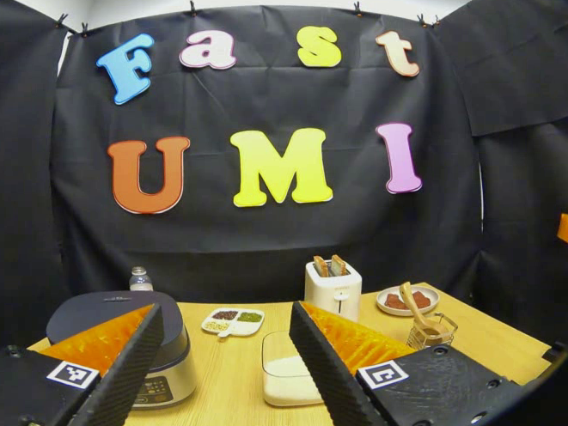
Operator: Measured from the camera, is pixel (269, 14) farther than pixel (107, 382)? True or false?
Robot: True.
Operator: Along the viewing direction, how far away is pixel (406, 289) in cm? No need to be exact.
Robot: About 52 centimetres.
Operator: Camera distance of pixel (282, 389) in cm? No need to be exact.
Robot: About 35 centimetres.
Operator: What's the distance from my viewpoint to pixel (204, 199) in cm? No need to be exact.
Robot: About 88 centimetres.
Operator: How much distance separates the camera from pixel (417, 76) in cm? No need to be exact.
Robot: About 90 centimetres.
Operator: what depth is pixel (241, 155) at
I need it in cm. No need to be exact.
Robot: About 90 centimetres.
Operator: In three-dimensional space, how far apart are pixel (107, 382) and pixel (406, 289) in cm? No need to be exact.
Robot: About 57 centimetres.
